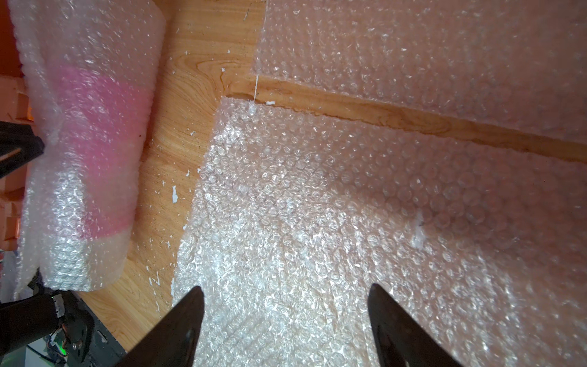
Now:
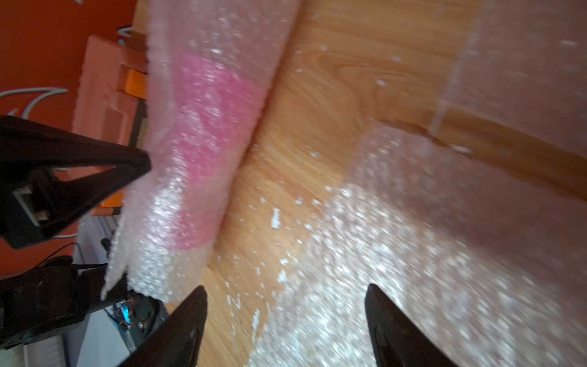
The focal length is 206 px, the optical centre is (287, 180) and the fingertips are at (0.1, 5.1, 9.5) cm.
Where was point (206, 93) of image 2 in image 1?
[88, 95]
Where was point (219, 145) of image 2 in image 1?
[110, 137]
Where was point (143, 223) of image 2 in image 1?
[47, 218]
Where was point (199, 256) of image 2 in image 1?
[115, 242]
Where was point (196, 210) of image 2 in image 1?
[102, 198]
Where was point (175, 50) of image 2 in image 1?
[50, 64]
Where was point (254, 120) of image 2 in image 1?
[143, 115]
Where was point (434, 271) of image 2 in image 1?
[269, 189]
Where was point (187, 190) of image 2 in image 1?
[87, 179]
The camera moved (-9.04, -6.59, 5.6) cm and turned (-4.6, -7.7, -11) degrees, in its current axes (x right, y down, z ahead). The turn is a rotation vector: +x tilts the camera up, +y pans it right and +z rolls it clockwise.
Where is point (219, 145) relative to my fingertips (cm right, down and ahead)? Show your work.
Same point in image 1: (110, 137)
Lens distortion: small
With the camera's turn undone = (110, 137) rotated by (4.6, 7.7, 11) degrees = (161, 96)
Shift in x = 161 - 219 = -58 px
Pixels from centre = 161 - 287 = -126 px
Depth = (focal length * move right - pixels from centre * move ahead) / shift = (206 * (-9.04) - (-126) * 5.6) / (-58) = (-1862.24 - (-705.6)) / (-58) = -1156.64 / (-58) = 19.9 cm
Right of the camera: about -6.6 cm
Down from the camera: about -3.2 cm
From the fingertips = (right, down, depth) - fingertips = (-6.6, -3.2, 19.9) - (0.1, 5.1, 9.5) = (-6.7, -8.3, 10.4) cm
Between the fingers? no
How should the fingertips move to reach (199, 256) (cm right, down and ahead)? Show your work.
Same point in image 1: (115, 242)
Lens distortion: small
With the camera's turn undone = (115, 242) rotated by (4.6, 7.7, 11) degrees = (153, 192)
Shift in y = 192 - 256 = -64 px
Pixels from centre = 192 - 180 = 12 px
Depth = (focal length * move down - pixels from centre * move ahead) / shift = (206 * (-6.59) - 12 * 5.6) / (-64) = (-1357.54 - 67.2) / (-64) = -1424.74 / (-64) = 22.3 cm
Right of the camera: about -9.6 cm
Down from the camera: about 7.7 cm
From the fingertips = (right, down, depth) - fingertips = (-9.6, 7.7, 22.3) - (0.1, 5.1, 9.5) = (-9.7, 2.6, 12.8) cm
Between the fingers? no
